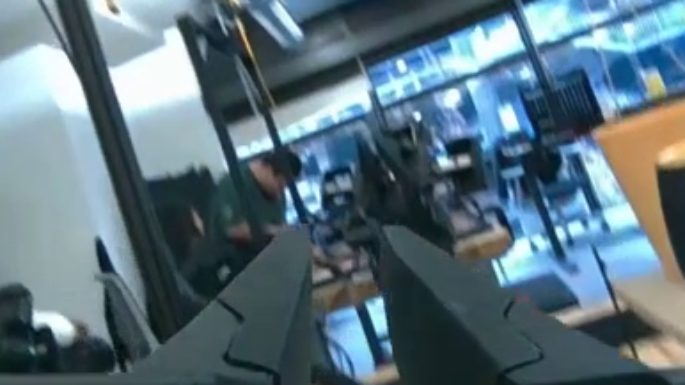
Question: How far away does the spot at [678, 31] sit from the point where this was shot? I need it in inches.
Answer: 173.5 in

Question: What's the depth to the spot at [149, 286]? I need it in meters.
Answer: 0.801 m

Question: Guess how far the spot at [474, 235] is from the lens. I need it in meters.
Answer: 1.814 m

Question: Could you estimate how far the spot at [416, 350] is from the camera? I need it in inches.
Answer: 3.5 in

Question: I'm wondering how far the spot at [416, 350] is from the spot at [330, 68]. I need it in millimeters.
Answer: 4802 mm

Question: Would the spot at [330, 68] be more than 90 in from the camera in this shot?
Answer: yep

